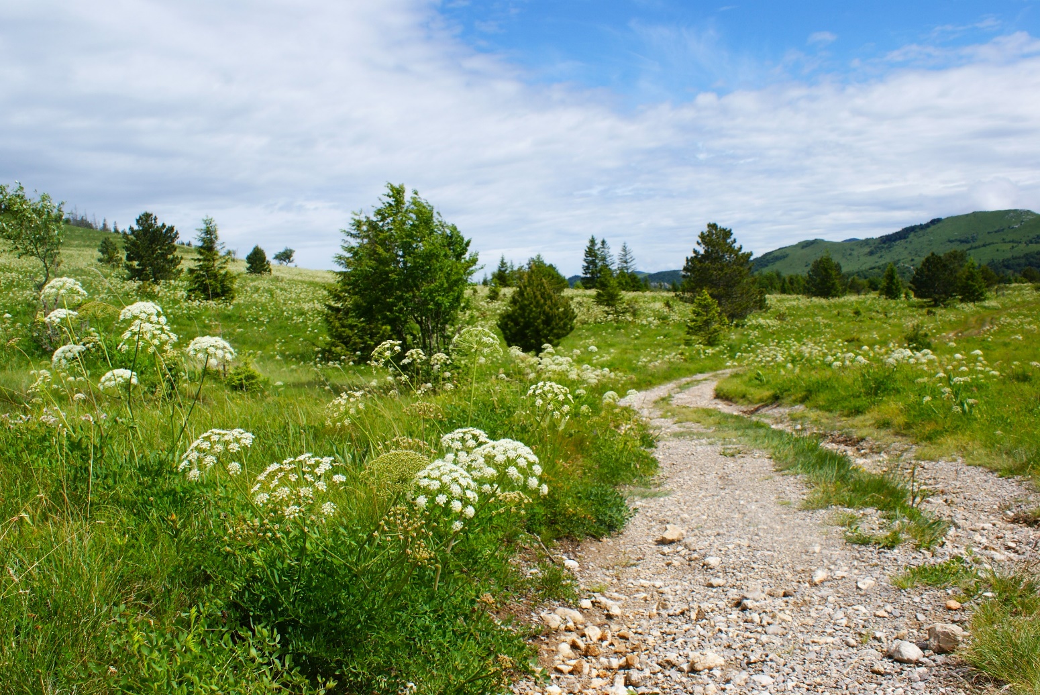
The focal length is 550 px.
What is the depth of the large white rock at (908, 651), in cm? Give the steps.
Edge pixels: (889, 647), (922, 657)
Actual size: about 20.3 cm
Apparent size = sqrt((922 - 889)^2 + (657 - 647)^2) = 34 px
Depth = focal length * actual size / apparent size = 550 * 20.3 / 34 = 328.4 cm
